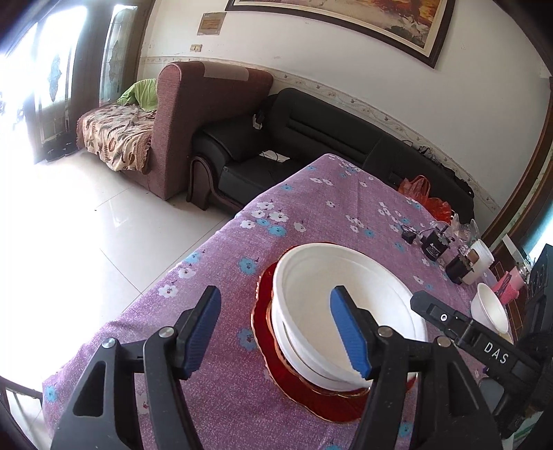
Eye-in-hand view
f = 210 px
In terms of distance to the camera, between pixel x=296, y=236 and pixel x=380, y=344 the larger belongs to pixel x=296, y=236.
Relative to the camera, pixel x=146, y=248 sits at a depth of 105 cm.
Pixel x=286, y=378 has a depth from the camera of 13 cm.
